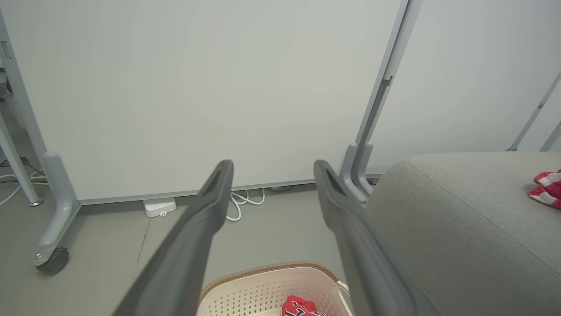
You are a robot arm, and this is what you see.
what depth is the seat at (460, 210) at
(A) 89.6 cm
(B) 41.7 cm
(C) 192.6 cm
(B) 41.7 cm
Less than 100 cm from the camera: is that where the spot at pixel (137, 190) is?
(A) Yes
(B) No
(A) Yes
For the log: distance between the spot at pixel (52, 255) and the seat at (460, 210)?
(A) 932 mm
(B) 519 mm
(A) 932 mm
